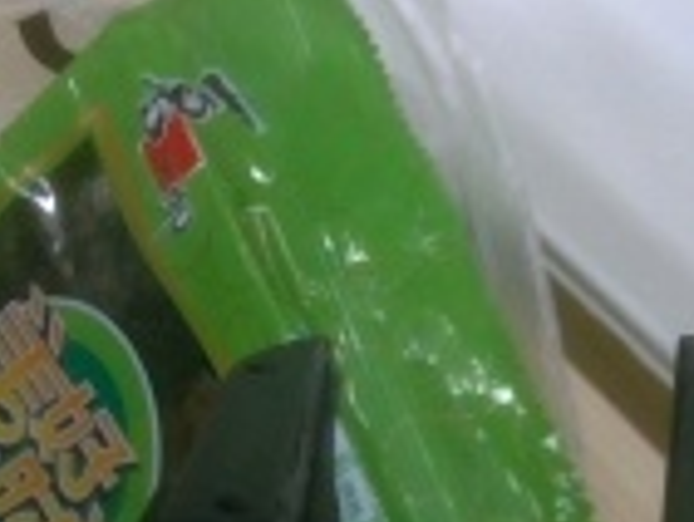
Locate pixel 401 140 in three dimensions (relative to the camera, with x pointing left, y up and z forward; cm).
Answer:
(-0.8, 1.7, 15.6)

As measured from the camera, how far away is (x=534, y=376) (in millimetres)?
152

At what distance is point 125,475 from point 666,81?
126mm

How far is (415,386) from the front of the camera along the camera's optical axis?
13.9 centimetres

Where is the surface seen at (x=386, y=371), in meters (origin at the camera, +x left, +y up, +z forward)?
(-0.005, -0.015, 0.140)

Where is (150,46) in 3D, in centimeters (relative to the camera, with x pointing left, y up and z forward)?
(3.1, 3.3, 17.4)

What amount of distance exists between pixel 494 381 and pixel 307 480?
0.059 meters

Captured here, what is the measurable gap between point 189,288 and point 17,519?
50 millimetres

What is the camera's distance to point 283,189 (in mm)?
158

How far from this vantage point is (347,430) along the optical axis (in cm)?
14.0

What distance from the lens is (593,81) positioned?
0.696ft

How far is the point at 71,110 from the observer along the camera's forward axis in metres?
0.182

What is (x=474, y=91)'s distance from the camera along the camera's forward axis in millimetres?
207

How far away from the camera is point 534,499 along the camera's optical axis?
13.6 centimetres

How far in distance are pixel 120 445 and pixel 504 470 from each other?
0.203ft

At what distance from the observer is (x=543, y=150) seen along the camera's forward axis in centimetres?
20.9

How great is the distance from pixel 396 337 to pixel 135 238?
0.164 ft
